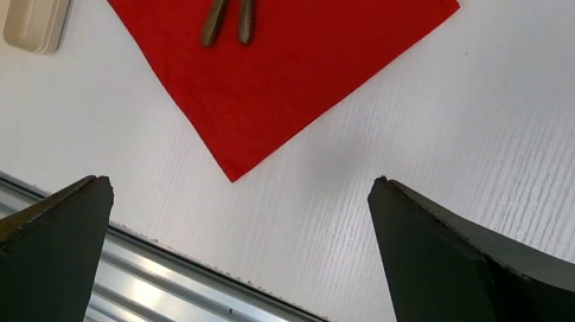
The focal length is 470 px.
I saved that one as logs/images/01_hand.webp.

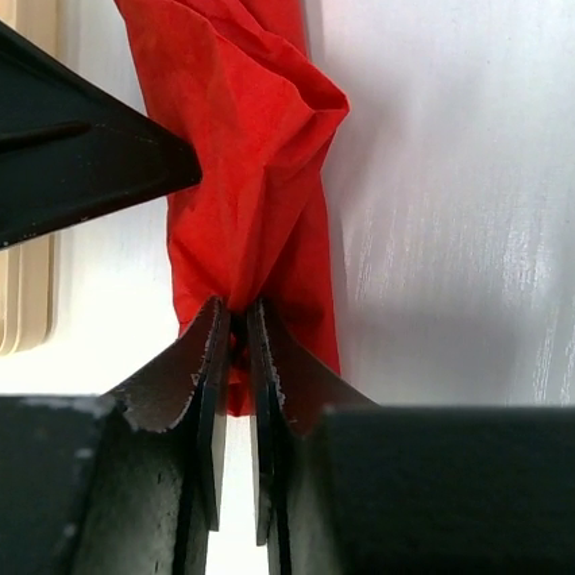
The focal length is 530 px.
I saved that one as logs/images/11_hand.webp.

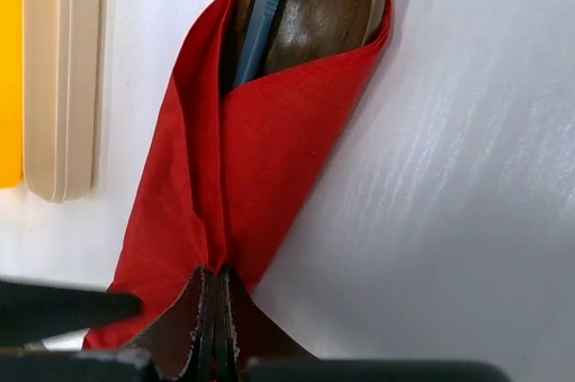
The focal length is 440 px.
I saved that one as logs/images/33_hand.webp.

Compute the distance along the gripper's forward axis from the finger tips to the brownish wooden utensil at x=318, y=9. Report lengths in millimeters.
34
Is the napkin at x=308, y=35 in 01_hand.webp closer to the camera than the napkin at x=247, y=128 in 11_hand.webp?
no
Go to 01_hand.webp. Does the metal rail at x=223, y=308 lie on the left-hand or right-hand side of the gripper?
left
